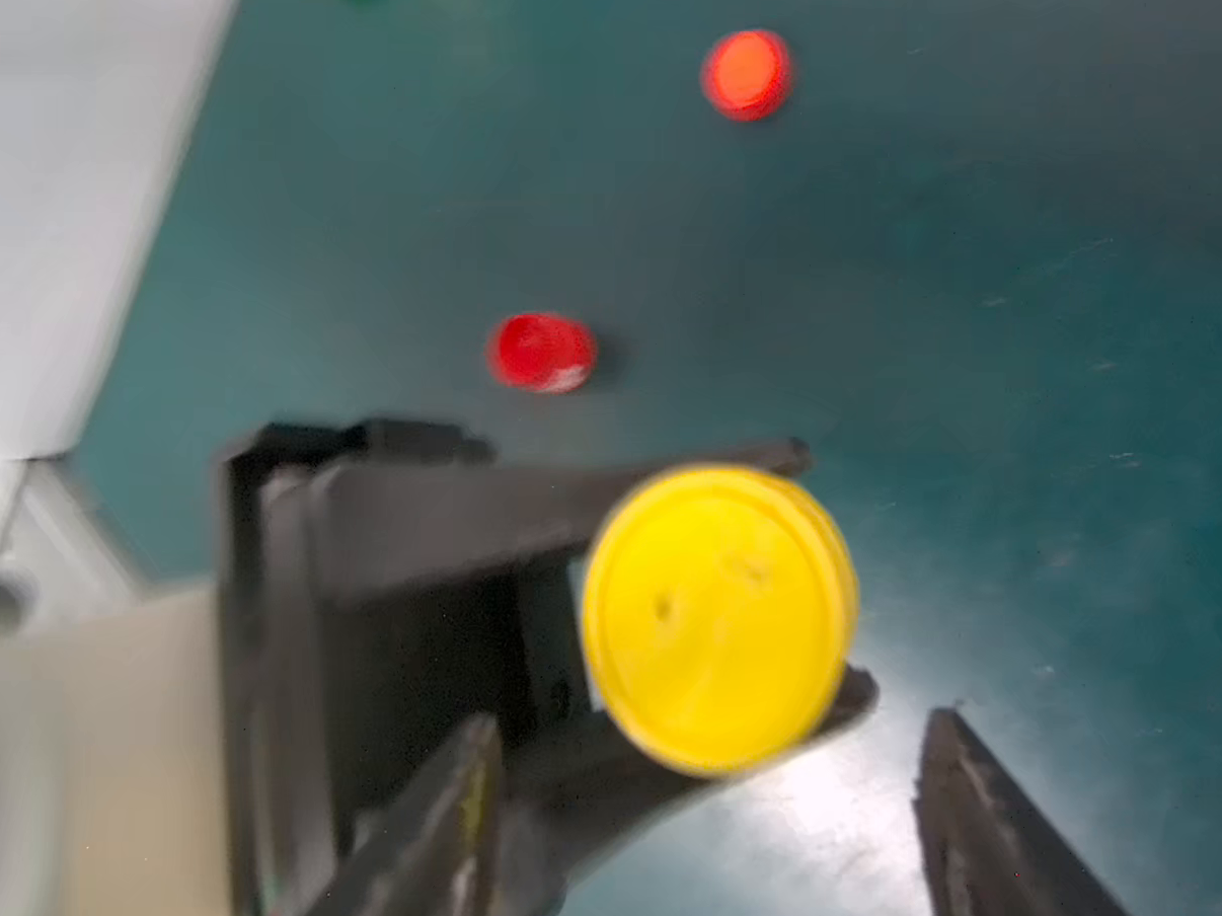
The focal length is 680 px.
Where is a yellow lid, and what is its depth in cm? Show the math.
Position in the image: (716, 618)
Edges: (585, 585), (846, 653)
Size in pixels = √((846 − 585)² + (653 − 585)²) = 270 px
Physical size ≈ 3.4 cm
Distance from the camera = focal length × physical size / size in pixels = 680 × 3.4 / 270 = 8.6 cm
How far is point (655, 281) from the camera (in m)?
0.32
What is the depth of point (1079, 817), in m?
0.23
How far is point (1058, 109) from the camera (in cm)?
25.9
